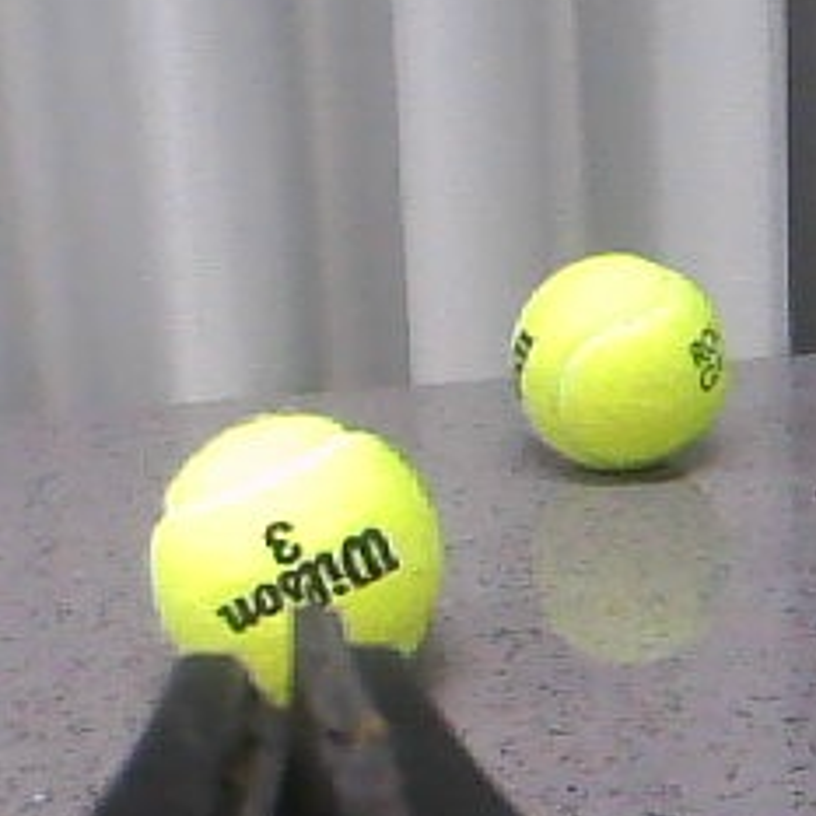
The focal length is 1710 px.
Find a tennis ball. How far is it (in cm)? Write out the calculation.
Pixel: (295, 509)
Opposite edges: (159, 605), (427, 494)
Size in pixels = √((427 − 159)² + (605 − 494)²) = 290 px
Physical size ≈ 6.6 cm
Depth = focal length × physical size / size in pixels = 1710 × 6.6 / 290 = 38.9 cm
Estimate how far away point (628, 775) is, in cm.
35.6
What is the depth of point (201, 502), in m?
0.38
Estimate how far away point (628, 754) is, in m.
0.36
